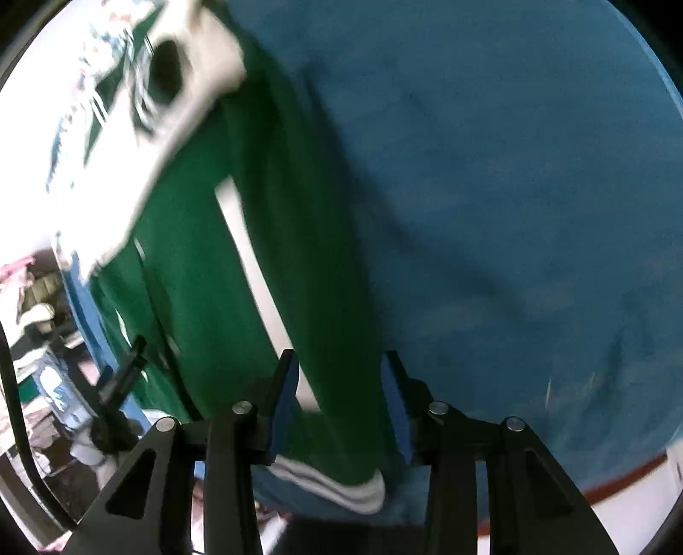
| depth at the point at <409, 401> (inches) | 3 |
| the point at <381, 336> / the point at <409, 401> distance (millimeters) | 48 |
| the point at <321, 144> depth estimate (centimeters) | 11 |
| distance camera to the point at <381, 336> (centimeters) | 12 |
